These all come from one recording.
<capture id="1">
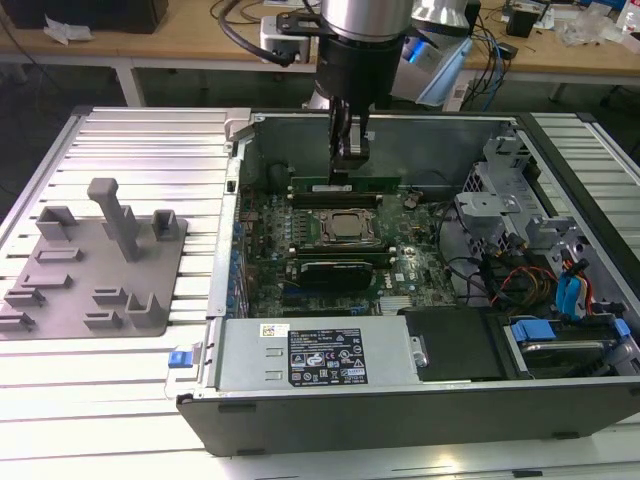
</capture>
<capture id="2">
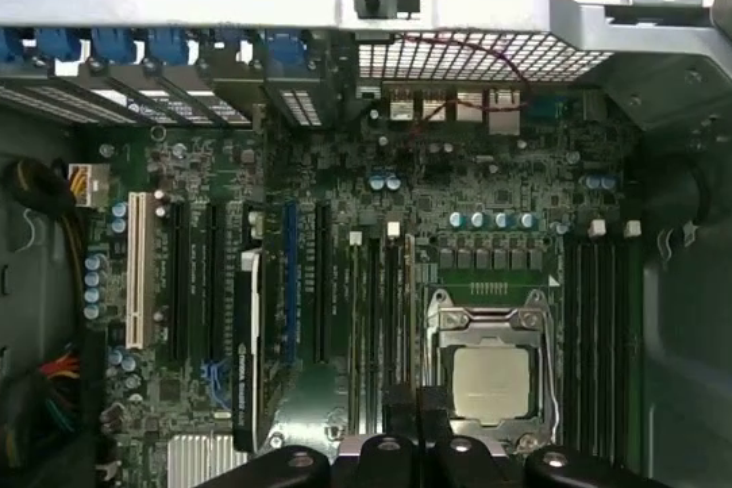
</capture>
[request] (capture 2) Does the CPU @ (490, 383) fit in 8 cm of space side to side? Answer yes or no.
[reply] yes
